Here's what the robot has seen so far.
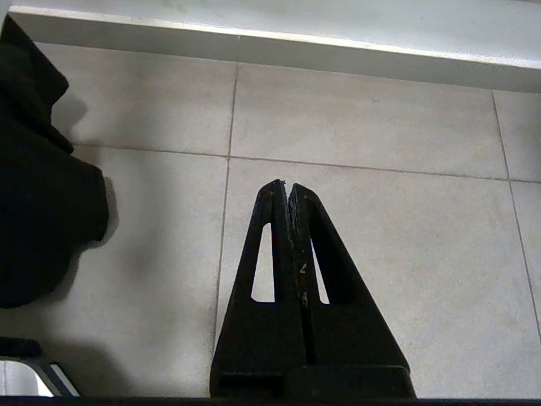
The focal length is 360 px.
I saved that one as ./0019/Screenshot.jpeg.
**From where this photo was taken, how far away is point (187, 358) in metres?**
0.594 metres

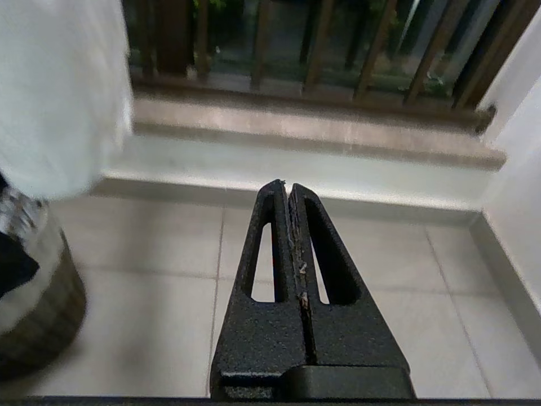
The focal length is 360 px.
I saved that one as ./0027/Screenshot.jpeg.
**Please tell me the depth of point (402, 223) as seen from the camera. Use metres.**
1.069 metres

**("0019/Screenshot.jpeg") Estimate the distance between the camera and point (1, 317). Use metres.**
0.585 metres

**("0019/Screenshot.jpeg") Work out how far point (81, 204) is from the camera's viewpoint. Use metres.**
0.520 metres

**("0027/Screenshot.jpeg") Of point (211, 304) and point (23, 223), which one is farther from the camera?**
Point (211, 304)

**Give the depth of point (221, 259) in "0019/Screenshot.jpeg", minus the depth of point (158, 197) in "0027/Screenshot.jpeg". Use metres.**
-0.351 metres

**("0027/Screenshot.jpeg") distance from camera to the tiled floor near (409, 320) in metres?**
0.859 metres

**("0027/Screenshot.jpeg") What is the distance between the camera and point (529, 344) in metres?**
0.848 metres

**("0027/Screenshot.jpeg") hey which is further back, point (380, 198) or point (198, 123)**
Point (380, 198)

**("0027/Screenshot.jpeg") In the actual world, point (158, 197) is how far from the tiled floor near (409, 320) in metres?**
0.717 metres

